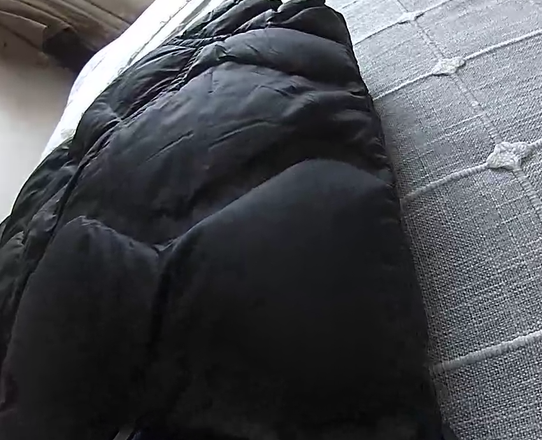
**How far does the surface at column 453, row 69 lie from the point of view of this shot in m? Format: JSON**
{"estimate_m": 0.180}

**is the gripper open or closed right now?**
Can't tell, the gripper's jaws aren't clearly visible in this photo.

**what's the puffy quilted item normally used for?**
It looks like a padded jacket, which is normally worn to keep warm.

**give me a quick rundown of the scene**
A black, puffy quilted garment is lying on a light grey woven fabric with raised white lines and small star-shaped tufts. Something white runs along the far side of the garment, and there's a brownish, blurry area in the top left corner.

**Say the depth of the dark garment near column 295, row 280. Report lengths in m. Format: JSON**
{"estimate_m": 0.096}

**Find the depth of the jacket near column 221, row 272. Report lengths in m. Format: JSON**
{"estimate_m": 0.099}

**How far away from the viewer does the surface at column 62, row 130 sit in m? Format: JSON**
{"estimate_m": 1.060}

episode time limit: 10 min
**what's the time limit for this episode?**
The episode time limit is 10 min.

